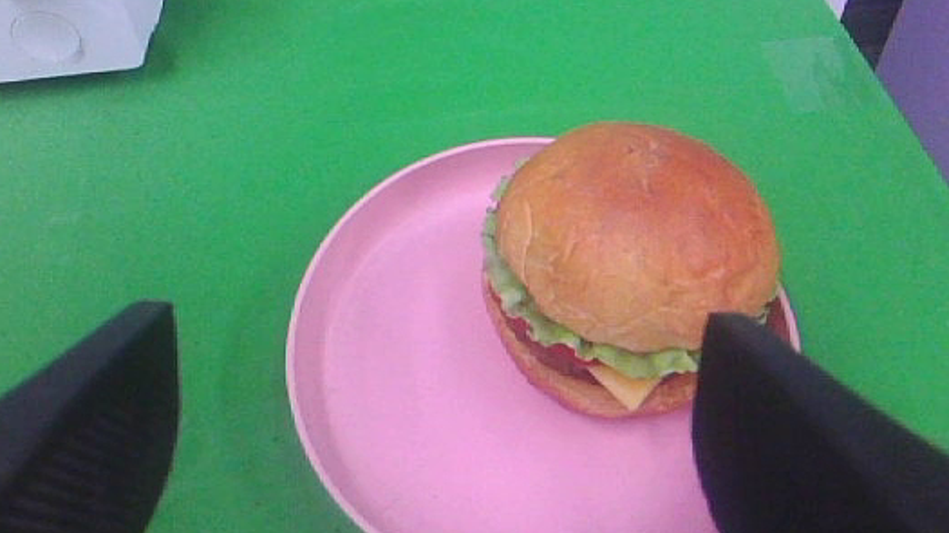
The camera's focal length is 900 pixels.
<question>what's the in-plane offset to the pink plate at pixel (398,429) from the tool tip's line</question>
<answer>1.4 cm to the left and 17.2 cm down</answer>
<question>How far does the hand have to reach forward to get level with the pink plate at pixel (398,429)?</question>
<answer>20.1 cm</answer>
<question>Could you estimate how far the burger at pixel (633,259) is from the fingertips of the gripper?</question>
<answer>20.0 cm</answer>
